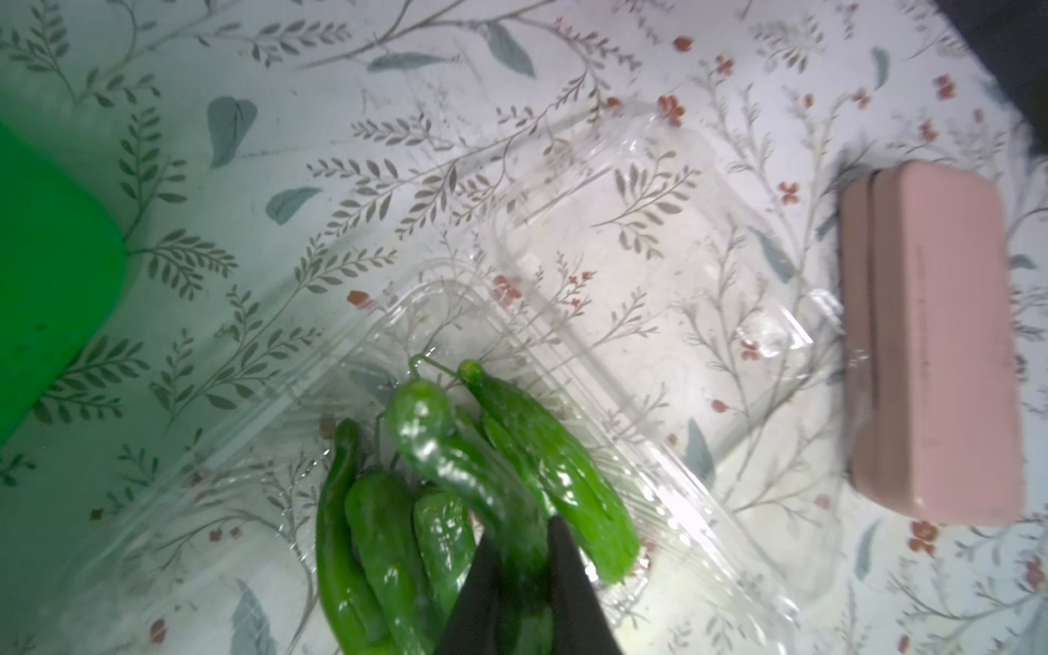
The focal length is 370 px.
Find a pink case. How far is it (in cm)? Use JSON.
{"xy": [935, 340], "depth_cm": 17.2}
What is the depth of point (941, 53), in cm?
23.9
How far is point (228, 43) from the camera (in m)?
0.16
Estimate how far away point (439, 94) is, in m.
0.17
